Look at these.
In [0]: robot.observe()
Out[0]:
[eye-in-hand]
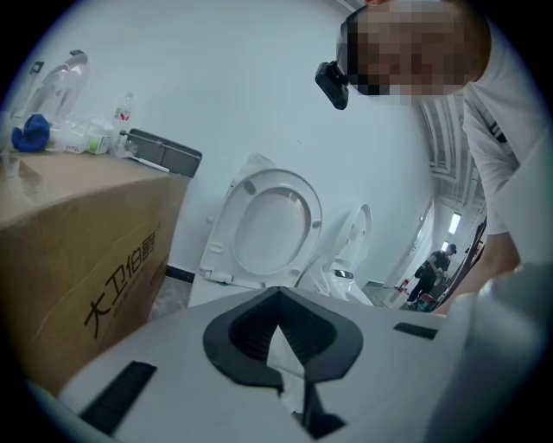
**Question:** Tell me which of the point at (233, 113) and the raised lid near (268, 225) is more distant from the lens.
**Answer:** the point at (233, 113)

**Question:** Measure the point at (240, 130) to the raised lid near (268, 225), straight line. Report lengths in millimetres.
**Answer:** 478 millimetres

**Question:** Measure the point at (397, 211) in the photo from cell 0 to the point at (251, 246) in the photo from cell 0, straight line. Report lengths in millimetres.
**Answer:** 1737 millimetres

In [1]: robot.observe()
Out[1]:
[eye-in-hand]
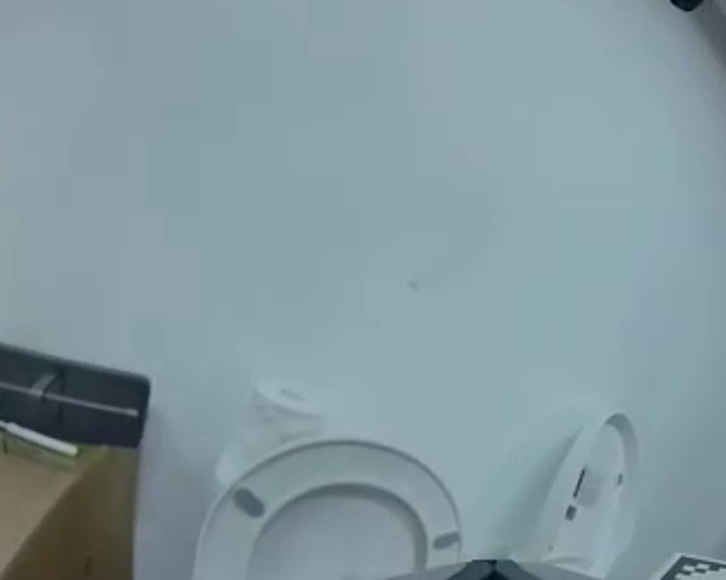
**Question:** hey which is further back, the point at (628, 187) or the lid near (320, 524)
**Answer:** the point at (628, 187)

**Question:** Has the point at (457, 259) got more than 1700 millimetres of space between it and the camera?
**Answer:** no

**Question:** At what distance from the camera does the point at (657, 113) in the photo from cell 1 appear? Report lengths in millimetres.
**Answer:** 803 millimetres

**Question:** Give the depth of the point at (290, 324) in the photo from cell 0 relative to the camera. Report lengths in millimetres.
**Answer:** 84 millimetres

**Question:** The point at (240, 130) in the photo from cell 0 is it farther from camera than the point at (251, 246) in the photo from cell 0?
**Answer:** yes

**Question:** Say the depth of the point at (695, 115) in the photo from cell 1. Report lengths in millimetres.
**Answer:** 837 millimetres

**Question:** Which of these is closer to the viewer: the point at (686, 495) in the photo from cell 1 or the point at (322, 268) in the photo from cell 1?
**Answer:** the point at (322, 268) in the photo from cell 1

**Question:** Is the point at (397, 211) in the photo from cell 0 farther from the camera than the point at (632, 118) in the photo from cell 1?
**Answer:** yes

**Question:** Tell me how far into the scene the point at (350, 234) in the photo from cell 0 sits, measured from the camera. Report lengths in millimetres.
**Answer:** 885 millimetres

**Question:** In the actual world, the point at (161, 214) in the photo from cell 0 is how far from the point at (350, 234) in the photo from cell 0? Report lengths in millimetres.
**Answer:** 1072 millimetres

